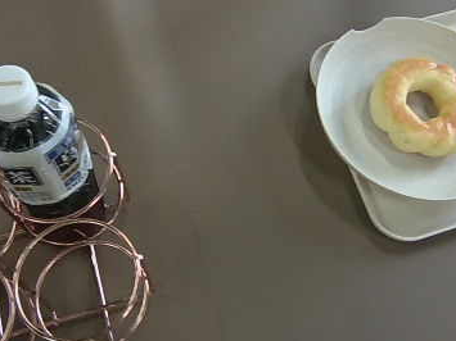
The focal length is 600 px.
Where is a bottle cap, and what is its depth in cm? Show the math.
Location: (8, 86)
Opposite edges: (0, 67), (18, 120)
Size in the image = sqrt((18 - 0)^2 + (120 - 67)^2) = 56 px
Real size ≈ 3.2 cm
Distance from the camera = focal length * real size / size in the image = 600 * 3.2 / 56 = 34.3 cm
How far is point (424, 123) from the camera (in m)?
0.55
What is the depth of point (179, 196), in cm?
55.6
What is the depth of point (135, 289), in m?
0.51
